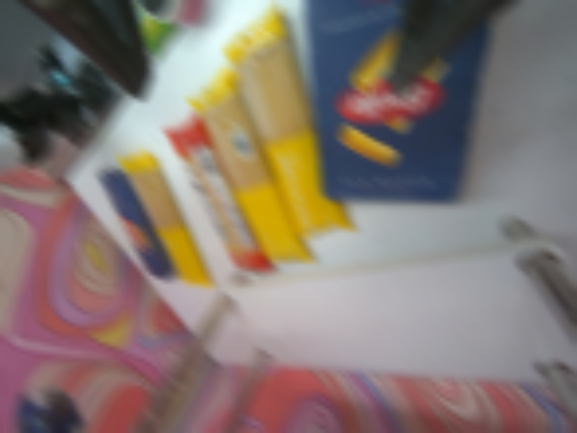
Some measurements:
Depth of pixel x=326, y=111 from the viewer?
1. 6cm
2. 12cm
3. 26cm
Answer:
3
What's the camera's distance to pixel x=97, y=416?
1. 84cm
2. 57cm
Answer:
2
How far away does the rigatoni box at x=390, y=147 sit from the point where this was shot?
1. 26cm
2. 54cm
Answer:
1
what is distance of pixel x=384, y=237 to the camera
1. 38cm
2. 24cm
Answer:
1
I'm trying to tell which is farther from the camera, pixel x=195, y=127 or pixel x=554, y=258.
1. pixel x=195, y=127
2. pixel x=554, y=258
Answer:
1
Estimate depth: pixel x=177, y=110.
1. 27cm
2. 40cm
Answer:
2
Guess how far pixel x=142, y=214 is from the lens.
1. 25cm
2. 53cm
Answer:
2
